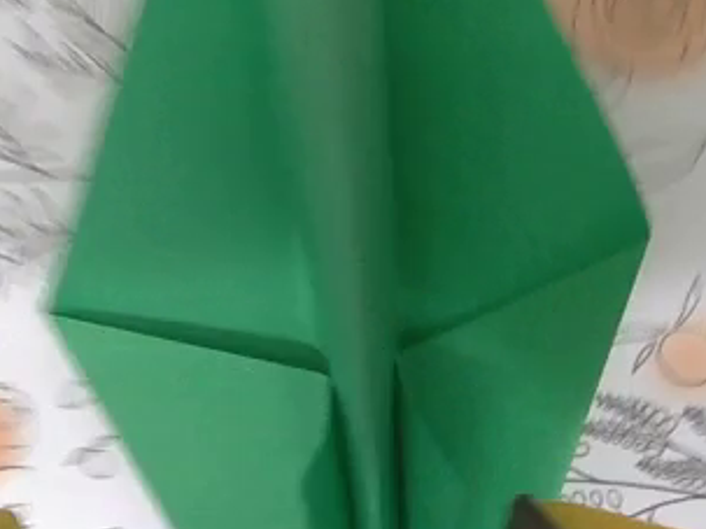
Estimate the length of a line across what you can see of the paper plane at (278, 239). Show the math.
Actual size: about 9.4 cm
Edges: (87, 180), (610, 341)
Size in pixels = sqrt((610 - 87)^2 + (341 - 180)^2) = 547 px
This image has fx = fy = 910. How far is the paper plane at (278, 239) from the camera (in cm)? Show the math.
Depth = focal length * actual size / size in pixels = 910 * 9.4 / 547 = 15.6 cm
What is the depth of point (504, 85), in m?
0.16
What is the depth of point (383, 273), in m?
0.15
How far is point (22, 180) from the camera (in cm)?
18.2
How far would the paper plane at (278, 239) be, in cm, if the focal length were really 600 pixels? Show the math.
Depth = focal length * actual size / size in pixels = 600 * 9.4 / 547 = 10.3 cm
